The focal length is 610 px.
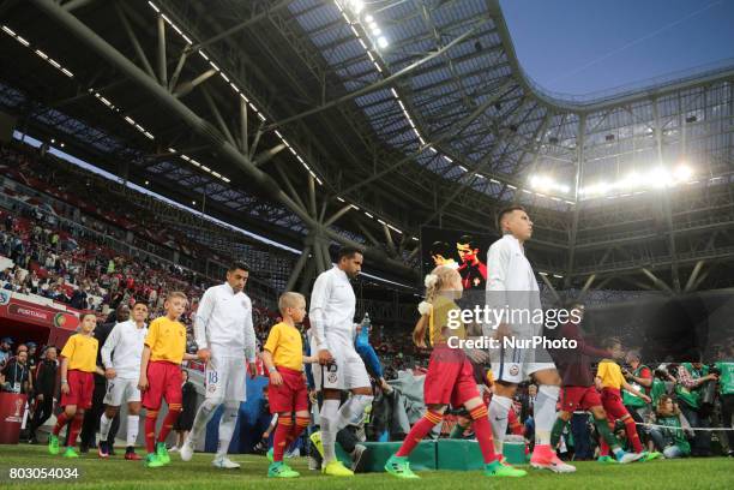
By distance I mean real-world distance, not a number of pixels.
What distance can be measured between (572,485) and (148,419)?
4386mm

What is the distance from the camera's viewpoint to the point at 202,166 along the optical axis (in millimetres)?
30234

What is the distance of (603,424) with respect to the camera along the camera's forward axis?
6.78 meters

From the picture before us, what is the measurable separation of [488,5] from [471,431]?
1915 centimetres

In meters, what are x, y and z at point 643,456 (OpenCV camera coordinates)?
(3.19, 2.45, 7.04)

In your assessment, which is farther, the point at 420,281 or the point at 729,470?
the point at 420,281

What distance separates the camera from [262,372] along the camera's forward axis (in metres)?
12.2

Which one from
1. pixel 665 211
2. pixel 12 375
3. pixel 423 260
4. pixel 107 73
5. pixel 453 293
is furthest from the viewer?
pixel 665 211

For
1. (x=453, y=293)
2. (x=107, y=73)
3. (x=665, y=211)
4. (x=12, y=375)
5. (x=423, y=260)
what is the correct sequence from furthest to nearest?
(x=665, y=211), (x=107, y=73), (x=423, y=260), (x=12, y=375), (x=453, y=293)

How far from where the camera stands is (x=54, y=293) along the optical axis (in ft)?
56.9

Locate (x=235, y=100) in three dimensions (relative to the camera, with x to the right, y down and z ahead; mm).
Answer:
(-5343, -5880, 24781)

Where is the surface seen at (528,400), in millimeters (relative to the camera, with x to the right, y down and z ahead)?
(3700, 3562, 13969)

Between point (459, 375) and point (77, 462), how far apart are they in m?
3.83

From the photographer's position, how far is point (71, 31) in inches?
655

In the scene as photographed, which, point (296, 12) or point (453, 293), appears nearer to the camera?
point (453, 293)

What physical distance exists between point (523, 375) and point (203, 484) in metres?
2.63

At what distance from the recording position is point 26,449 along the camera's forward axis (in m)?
7.74

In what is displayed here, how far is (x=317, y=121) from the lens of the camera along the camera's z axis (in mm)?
27750

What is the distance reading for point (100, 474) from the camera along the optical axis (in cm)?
472

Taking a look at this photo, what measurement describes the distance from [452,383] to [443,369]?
0.13m

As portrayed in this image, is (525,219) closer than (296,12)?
Yes

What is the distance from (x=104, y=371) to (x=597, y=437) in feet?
30.7

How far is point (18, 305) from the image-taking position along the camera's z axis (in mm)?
11891
